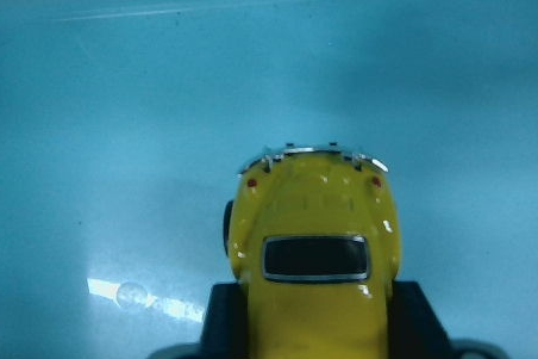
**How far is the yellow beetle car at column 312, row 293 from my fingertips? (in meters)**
The fingertips are 0.027 m from the yellow beetle car at column 312, row 293.

